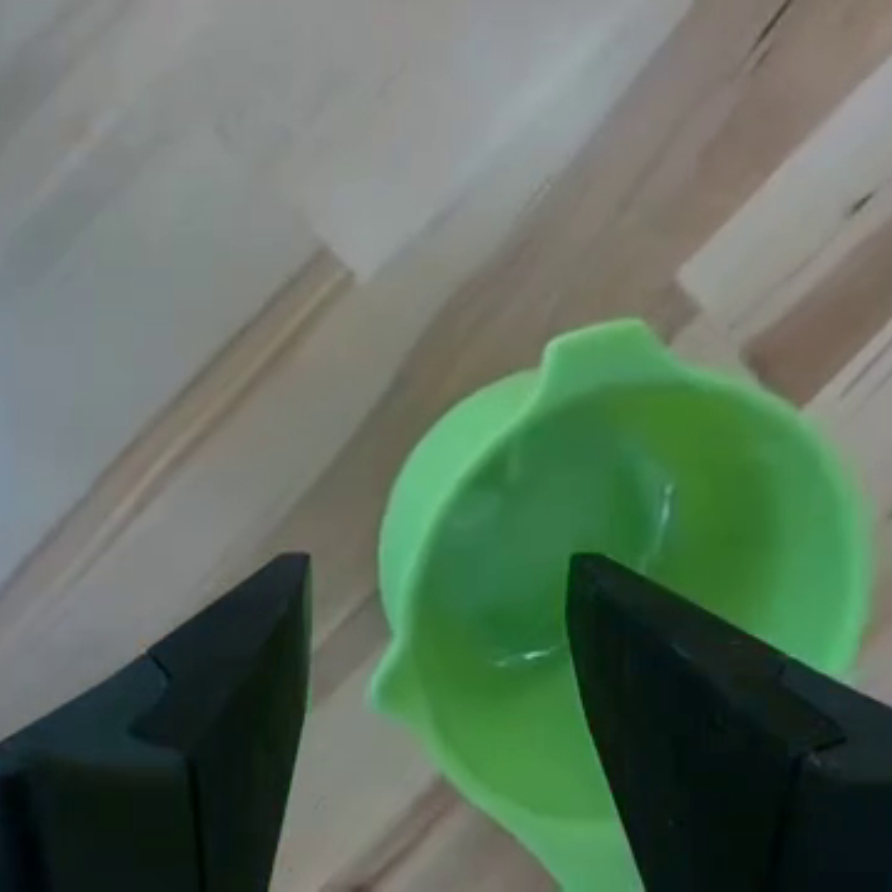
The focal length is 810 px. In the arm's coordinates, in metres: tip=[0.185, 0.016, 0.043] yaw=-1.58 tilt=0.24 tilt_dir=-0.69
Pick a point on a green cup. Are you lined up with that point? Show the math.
Green cup: at (628, 457)
Going straight down, the gripper lands at: (382, 498)
Error right in the picture ≈ 0.049 m
Error up in the picture ≈ 0.009 m
Picture right, in the arm's axes = (cos(yaw), sin(yaw)) = (cos(-1.58), sin(-1.58)) = (-0.009, -1.000)
Picture up, in the arm's axes = (-sin(yaw), cos(yaw)) = (1.000, -0.009)
Move = error right · picture right + error up · picture up = 0.049 · (-0.009, -1.000) + 0.009 · (1.000, -0.009) = (0.009, -0.049) m
Goal = tip + move = (0.185, 0.016) + (0.009, -0.049) = (0.194, -0.033) m
Distance to move = √(0.009² + (-0.049)²) = 0.050 m
Lined up (within 0.02 m)? 0.050 ≥ 0.02, so no
